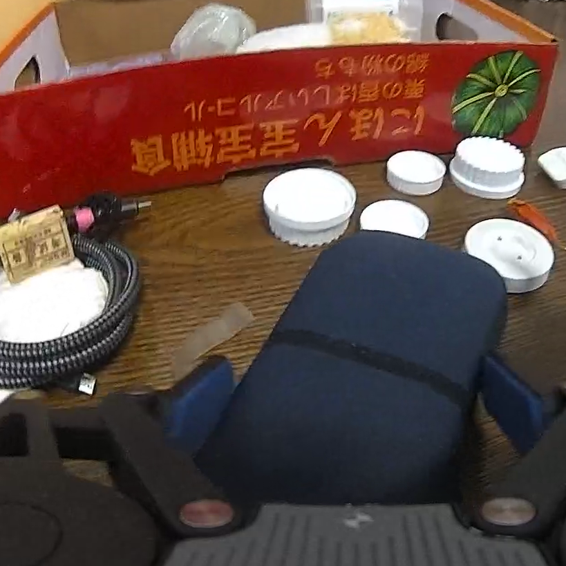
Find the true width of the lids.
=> 1.6 in
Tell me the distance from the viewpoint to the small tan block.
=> 6.9 in
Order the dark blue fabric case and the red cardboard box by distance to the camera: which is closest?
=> the dark blue fabric case
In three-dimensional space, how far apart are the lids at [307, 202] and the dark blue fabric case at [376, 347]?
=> 3.8 in
